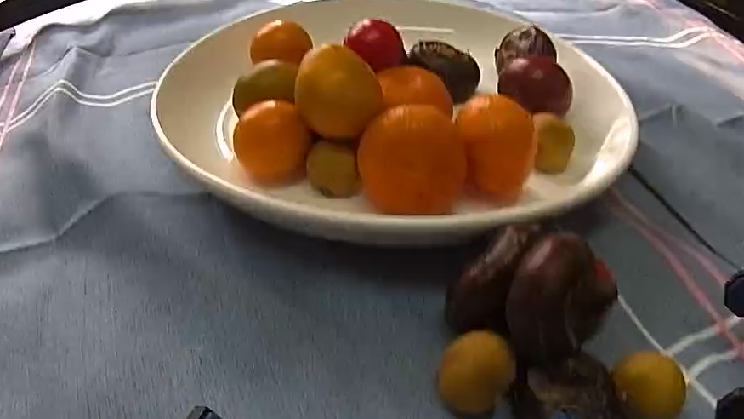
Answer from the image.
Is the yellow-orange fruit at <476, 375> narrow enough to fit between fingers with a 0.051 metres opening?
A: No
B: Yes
B
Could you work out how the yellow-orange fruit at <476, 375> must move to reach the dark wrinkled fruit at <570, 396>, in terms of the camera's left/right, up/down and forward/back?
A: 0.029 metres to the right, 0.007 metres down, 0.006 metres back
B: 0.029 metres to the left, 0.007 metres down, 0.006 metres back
A
